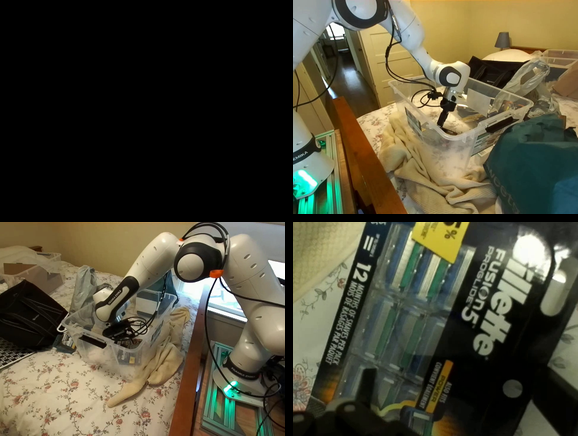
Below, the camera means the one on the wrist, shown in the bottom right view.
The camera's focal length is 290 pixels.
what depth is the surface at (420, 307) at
I'd say 7.0 in.
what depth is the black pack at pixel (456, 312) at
I'd say 6.8 in.
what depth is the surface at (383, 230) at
I'd say 7.0 in.
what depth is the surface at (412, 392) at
I'd say 7.2 in.
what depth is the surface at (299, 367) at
I'd say 8.8 in.
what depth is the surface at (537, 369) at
I'd say 6.5 in.
